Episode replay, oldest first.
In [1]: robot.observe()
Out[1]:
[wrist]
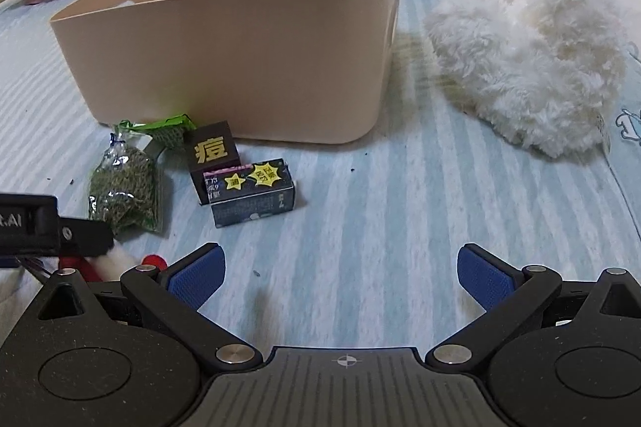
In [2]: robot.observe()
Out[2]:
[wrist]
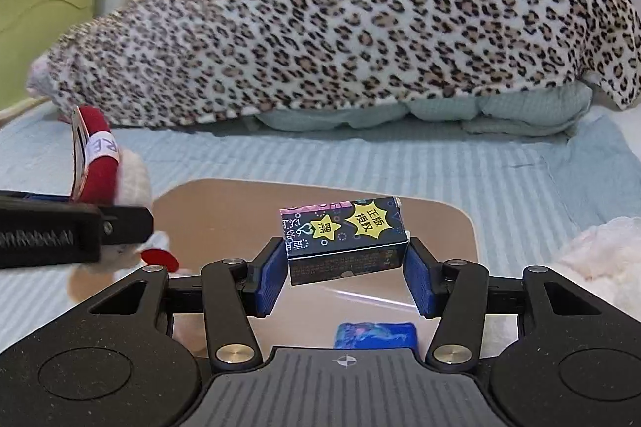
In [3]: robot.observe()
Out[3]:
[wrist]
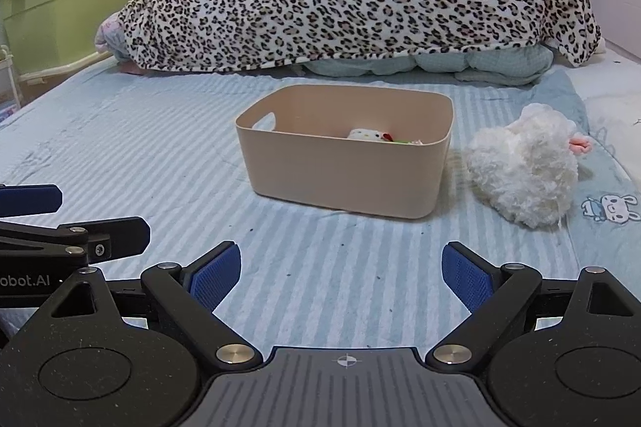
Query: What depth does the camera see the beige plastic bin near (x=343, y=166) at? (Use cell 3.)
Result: I'd estimate 0.451 metres.
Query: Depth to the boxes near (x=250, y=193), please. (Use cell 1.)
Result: Close to 0.203 metres.
